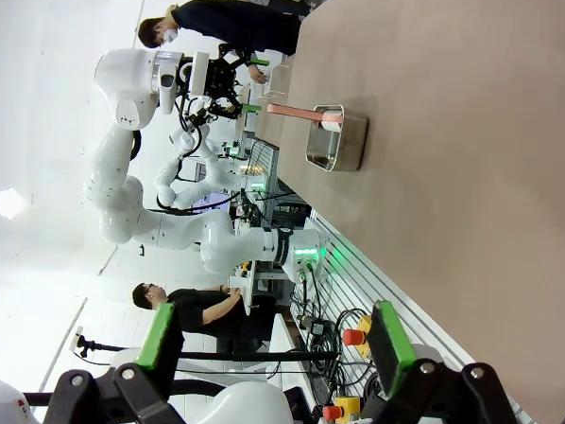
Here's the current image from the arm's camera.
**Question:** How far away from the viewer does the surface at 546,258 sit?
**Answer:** The surface at 546,258 sits about 0.243m away.

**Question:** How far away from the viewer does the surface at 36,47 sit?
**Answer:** The surface at 36,47 sits about 3.355m away.

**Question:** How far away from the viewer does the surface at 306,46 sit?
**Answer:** The surface at 306,46 sits about 1.047m away.

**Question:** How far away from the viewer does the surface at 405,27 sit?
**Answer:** The surface at 405,27 sits about 0.492m away.

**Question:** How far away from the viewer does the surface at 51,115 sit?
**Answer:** The surface at 51,115 sits about 3.651m away.

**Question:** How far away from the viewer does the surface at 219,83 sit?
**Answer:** The surface at 219,83 sits about 0.606m away.

